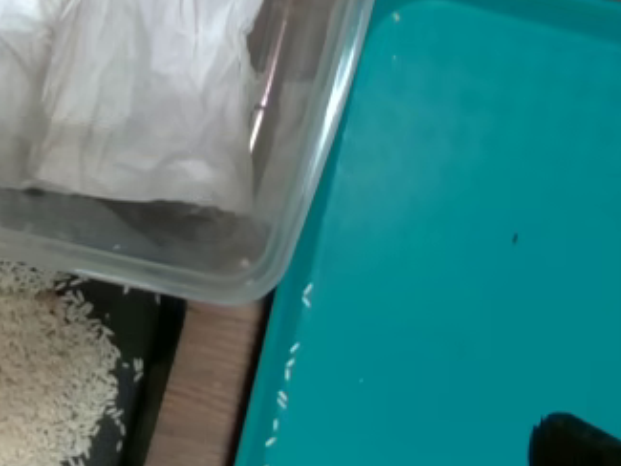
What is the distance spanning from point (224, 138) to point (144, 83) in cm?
3.9

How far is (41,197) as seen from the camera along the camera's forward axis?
250mm

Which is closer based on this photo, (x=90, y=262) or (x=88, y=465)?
(x=90, y=262)

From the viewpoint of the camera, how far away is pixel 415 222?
308mm

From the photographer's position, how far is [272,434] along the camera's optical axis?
0.313 m

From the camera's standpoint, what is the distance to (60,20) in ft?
0.741

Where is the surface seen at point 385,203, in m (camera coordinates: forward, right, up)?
(0.304, 0.035, 0.014)

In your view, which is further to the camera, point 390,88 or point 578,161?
point 578,161

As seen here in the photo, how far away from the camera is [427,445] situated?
0.329m

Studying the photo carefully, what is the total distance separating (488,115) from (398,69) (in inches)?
1.93

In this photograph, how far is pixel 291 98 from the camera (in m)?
0.271

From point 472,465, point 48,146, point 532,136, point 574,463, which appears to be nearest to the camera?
point 574,463

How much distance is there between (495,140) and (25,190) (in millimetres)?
217

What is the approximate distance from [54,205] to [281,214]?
0.110 m

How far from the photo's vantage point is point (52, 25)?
0.796ft

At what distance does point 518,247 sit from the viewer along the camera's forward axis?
1.048 feet

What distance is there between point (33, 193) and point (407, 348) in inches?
7.58

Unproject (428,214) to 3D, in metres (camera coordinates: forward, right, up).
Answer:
(0.309, 0.056, 0.009)

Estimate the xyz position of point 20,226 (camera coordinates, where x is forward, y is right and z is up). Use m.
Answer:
(0.208, -0.102, 0.002)

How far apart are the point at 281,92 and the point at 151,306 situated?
11.8 centimetres

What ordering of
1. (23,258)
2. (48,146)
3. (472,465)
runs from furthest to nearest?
(472,465) > (48,146) > (23,258)

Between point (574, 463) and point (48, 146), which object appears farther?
point (48, 146)

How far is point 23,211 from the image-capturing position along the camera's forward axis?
0.773ft
